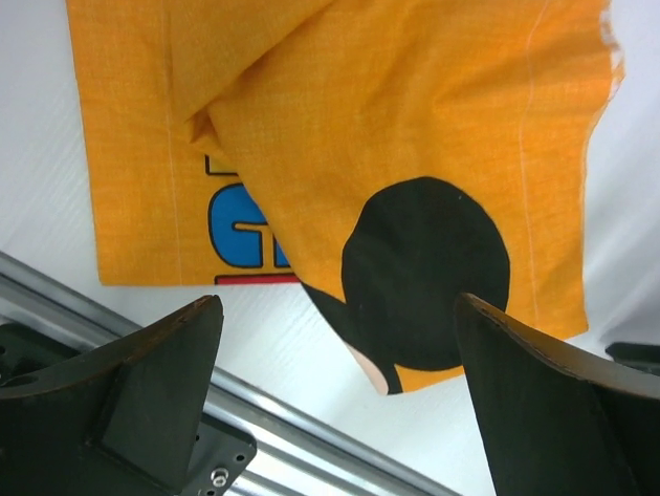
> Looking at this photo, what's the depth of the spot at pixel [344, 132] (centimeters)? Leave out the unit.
24.9
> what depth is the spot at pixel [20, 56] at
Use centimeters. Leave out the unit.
21.6
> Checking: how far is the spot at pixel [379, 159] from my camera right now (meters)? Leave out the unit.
0.258
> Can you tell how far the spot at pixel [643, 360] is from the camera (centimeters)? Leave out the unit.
32.3
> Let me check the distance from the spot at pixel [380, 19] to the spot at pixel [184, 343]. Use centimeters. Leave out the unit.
20.7
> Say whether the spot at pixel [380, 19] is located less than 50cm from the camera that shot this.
yes
